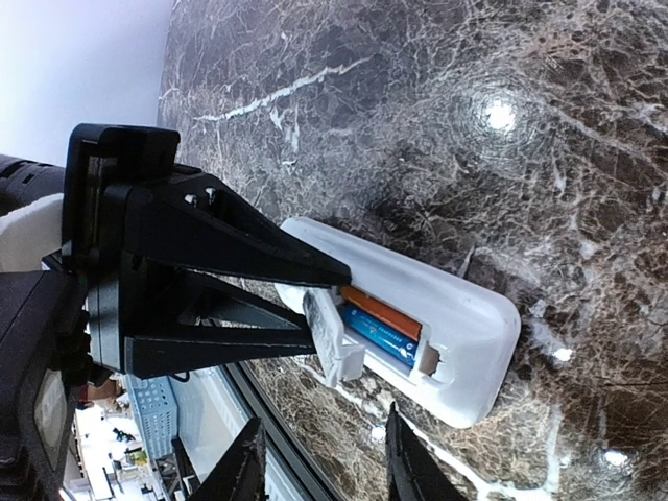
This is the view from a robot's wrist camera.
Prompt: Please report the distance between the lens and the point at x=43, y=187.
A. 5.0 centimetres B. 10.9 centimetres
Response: B. 10.9 centimetres

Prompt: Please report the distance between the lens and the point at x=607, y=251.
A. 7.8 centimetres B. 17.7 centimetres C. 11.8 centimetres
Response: A. 7.8 centimetres

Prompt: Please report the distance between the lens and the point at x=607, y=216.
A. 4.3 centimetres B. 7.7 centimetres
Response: B. 7.7 centimetres

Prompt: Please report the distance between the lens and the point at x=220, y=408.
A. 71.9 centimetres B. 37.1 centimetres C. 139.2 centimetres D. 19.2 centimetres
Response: B. 37.1 centimetres

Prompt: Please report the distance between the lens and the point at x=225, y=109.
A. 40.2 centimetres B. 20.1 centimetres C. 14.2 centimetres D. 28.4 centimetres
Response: D. 28.4 centimetres

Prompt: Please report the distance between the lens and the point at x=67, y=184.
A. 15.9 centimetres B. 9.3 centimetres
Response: B. 9.3 centimetres

